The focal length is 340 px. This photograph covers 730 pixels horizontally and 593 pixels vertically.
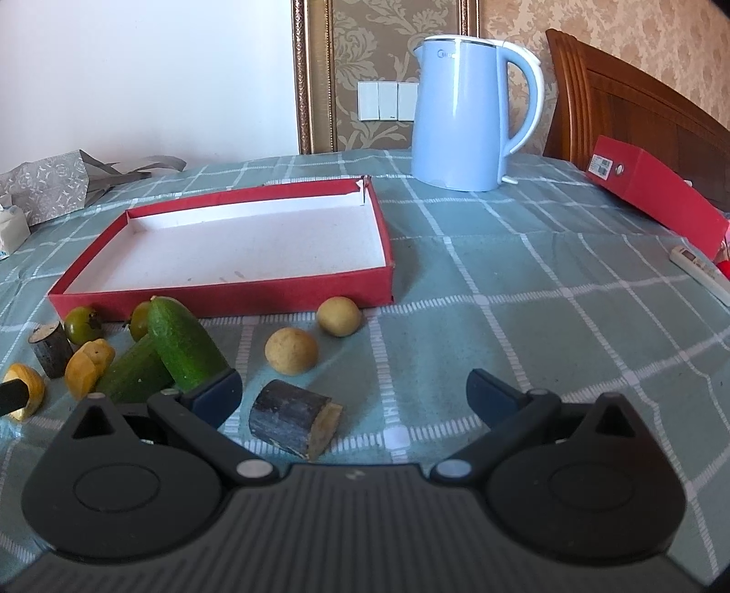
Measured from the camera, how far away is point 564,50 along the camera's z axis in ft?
1.941

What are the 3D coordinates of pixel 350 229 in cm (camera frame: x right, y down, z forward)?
(-0.3, -6.2, 35.6)

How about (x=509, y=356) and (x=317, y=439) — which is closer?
(x=317, y=439)

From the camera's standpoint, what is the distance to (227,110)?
0.719 metres

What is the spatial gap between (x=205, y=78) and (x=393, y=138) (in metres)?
0.490

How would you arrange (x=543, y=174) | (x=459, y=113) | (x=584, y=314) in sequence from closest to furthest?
(x=584, y=314) < (x=459, y=113) < (x=543, y=174)

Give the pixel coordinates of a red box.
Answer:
(657, 196)

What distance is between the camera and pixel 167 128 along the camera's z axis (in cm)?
71.4

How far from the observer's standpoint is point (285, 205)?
1.285 ft

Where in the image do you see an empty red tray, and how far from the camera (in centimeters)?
[219, 301], 23.7 centimeters

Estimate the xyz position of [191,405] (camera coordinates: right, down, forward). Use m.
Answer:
(-0.048, 0.035, 0.089)

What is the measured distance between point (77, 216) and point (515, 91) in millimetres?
1040

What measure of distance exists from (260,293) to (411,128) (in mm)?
643

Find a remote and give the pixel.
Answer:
(698, 269)

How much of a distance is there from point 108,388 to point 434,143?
1.604 ft

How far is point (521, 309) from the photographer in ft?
0.833

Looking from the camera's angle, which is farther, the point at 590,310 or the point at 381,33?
the point at 381,33

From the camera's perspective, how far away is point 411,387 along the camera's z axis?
0.653ft

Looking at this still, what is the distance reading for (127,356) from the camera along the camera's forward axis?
0.177m

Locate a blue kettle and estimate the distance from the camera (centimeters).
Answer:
(465, 114), 42.2 centimeters

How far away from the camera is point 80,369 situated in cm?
15.6
